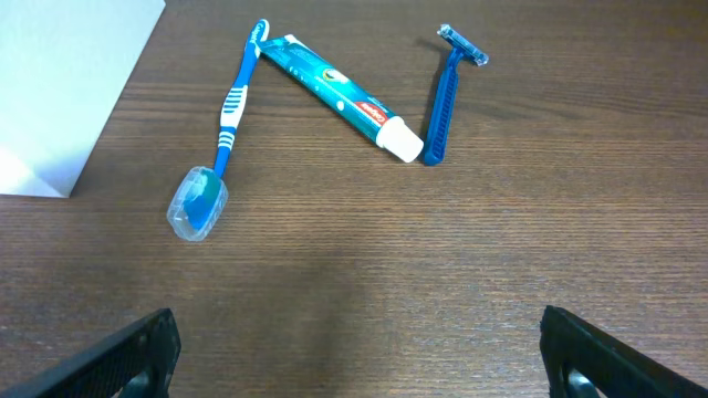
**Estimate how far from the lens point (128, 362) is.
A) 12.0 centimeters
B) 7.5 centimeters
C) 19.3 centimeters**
B

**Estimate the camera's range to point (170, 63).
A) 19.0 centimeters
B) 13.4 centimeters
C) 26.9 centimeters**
C

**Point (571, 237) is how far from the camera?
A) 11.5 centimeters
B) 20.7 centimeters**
B

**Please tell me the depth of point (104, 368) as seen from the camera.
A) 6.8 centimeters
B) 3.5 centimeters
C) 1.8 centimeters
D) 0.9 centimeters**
A

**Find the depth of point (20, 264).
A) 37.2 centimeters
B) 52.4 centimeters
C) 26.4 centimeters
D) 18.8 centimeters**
D

